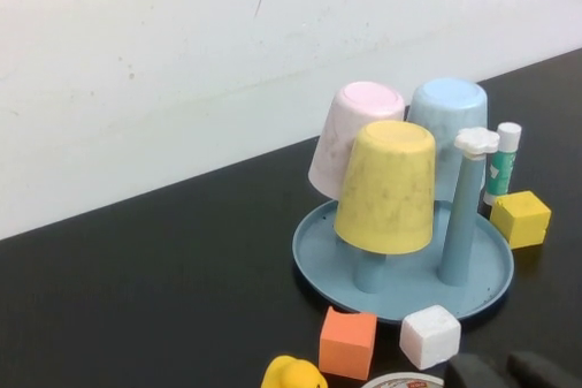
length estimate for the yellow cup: 10.2 cm.
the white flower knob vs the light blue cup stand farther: The light blue cup stand.
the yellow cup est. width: 6.9 cm.
